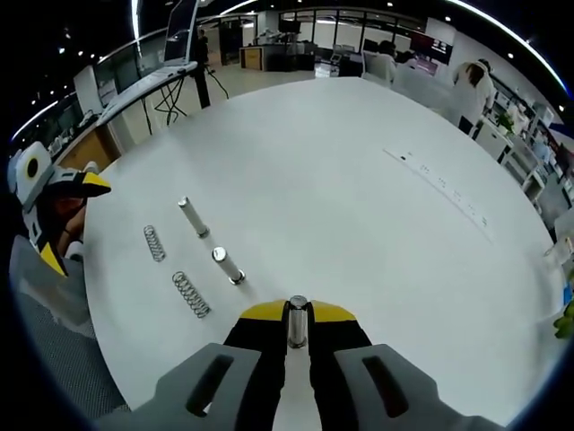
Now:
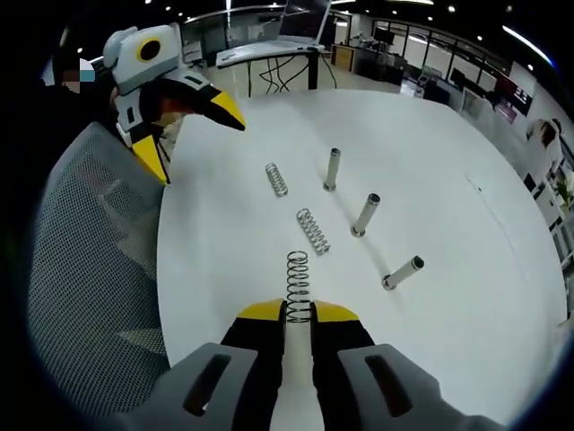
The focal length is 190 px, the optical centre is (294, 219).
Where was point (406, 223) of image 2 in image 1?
[301, 245]
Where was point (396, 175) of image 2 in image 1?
[285, 185]
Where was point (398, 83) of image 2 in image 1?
[311, 68]
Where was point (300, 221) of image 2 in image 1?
[182, 283]
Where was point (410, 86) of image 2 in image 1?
[324, 68]
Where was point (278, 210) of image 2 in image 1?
[163, 276]
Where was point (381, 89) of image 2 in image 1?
[292, 80]
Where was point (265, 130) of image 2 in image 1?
[149, 181]
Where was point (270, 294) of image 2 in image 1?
[178, 362]
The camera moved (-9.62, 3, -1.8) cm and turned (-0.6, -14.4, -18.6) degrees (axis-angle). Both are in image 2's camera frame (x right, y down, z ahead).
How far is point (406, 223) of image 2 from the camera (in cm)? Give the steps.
Same point in image 1: (301, 245)
Lens distortion: too large to triangulate
Estimated depth ≈ 21.3 cm
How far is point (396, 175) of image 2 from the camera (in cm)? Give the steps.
Same point in image 1: (285, 185)
Lens distortion: too large to triangulate
Estimated depth ≈ 26.3 cm
